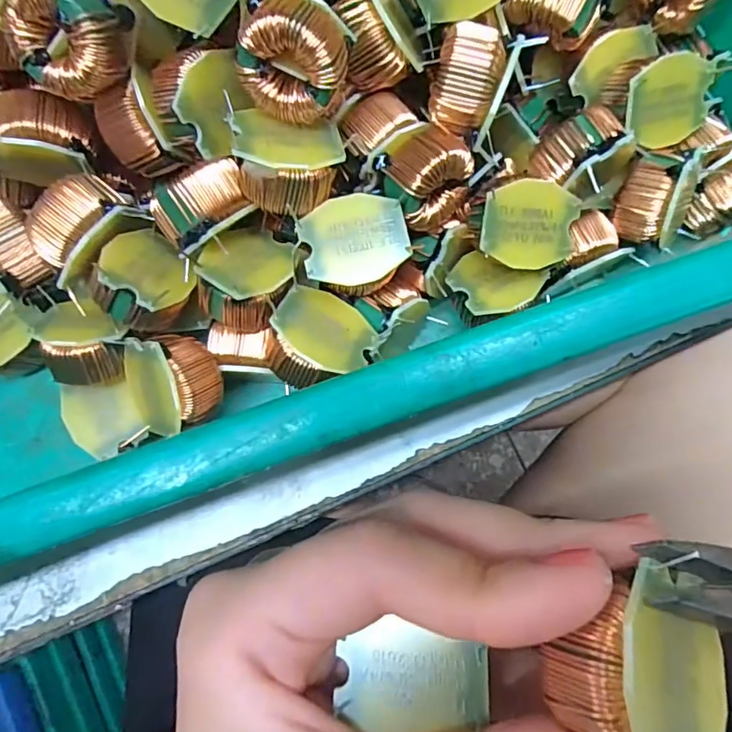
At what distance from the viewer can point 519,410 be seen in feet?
0.63

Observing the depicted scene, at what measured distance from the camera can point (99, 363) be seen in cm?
15.8

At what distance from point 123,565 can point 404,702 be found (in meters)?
0.12

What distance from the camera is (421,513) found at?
11.2 centimetres

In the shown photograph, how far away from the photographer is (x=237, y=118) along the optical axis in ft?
0.46

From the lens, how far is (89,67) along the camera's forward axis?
5.29 inches

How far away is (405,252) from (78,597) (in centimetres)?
16.3

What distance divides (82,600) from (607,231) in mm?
217

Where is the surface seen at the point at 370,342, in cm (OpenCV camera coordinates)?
(0.1, -0.7, 15.8)

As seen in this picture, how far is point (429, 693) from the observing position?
0.368ft

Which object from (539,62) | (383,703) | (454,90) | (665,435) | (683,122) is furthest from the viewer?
(665,435)

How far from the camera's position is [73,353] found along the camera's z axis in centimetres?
15.5

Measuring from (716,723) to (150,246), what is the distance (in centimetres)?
17.0

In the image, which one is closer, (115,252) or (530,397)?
(115,252)

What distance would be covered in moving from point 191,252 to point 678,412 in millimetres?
284

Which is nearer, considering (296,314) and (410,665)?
(410,665)

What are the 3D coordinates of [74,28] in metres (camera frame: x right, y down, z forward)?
(-0.075, -0.087, 0.130)

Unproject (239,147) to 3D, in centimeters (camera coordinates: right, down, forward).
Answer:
(-3.3, -5.7, 13.4)

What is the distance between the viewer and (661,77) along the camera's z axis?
152mm

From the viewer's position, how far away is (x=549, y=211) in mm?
155

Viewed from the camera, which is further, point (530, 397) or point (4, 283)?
point (530, 397)

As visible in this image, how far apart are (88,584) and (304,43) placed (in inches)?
7.31

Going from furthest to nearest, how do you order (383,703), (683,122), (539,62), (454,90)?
(539,62)
(683,122)
(454,90)
(383,703)
